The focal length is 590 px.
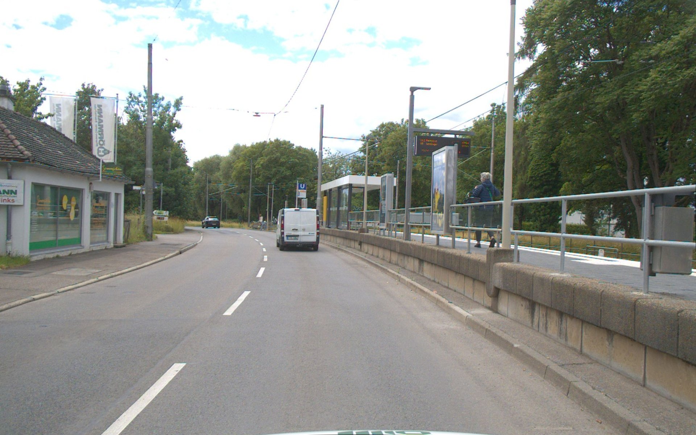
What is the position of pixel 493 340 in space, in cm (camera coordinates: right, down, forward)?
(180, 154, 750)

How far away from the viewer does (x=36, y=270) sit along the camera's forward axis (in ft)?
48.6

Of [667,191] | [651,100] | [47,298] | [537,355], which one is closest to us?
[667,191]

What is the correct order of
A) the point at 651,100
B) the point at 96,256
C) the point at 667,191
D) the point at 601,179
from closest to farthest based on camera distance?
the point at 667,191, the point at 96,256, the point at 651,100, the point at 601,179

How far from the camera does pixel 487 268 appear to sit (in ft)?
30.6

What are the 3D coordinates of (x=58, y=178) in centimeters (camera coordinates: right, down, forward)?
(-900, -102, 1784)

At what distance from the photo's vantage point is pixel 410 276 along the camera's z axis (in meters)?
14.6

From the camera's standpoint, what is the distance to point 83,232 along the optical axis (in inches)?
800

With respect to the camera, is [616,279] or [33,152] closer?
[616,279]

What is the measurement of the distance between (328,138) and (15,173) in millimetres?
29391

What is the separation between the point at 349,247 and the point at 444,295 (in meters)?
17.9

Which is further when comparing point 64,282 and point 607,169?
point 607,169

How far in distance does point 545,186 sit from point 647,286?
37846 millimetres

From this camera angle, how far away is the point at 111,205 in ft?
76.9

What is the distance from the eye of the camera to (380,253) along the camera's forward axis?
21375 mm

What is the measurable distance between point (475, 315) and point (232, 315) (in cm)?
378

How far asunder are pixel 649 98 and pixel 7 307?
2319cm

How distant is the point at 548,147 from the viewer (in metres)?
36.0

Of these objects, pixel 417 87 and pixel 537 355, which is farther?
pixel 417 87

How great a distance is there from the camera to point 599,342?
19.2ft

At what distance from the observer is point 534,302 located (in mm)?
7553

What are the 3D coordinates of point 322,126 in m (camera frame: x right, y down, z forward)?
(-2.30, -6.18, 43.37)

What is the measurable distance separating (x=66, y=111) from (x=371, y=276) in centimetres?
2244
